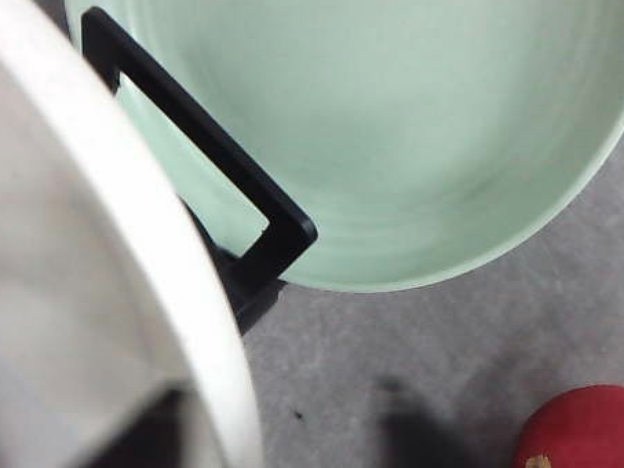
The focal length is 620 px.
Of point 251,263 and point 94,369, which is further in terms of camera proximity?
point 251,263

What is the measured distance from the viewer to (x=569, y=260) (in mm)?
325

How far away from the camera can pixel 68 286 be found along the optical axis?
5.18 inches

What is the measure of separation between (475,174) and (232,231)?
0.318ft

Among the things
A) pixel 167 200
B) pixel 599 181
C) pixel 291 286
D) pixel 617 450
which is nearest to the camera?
pixel 167 200

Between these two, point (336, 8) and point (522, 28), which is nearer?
point (522, 28)

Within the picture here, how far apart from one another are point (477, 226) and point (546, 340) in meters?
0.118

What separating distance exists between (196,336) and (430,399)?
0.702 ft

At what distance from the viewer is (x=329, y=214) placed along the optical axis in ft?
0.814

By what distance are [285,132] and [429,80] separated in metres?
0.061

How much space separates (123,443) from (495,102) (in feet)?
0.540

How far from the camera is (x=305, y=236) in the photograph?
210 mm

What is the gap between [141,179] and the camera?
0.281ft

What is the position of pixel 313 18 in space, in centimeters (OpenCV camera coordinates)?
(0.0, -7.9, 23.2)

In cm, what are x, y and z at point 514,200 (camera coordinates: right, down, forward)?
(6.6, -1.1, 20.9)

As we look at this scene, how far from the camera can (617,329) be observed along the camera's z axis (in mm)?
320

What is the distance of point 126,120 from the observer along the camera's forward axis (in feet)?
0.289

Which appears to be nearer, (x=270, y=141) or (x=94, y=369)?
(x=94, y=369)

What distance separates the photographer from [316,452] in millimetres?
262

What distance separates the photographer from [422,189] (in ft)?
0.758

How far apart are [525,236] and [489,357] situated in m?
0.109

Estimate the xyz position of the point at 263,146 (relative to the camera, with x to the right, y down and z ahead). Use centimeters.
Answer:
(-2.0, -3.6, 25.7)

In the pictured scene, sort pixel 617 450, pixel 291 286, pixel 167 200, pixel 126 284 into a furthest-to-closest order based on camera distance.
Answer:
pixel 291 286 → pixel 617 450 → pixel 126 284 → pixel 167 200
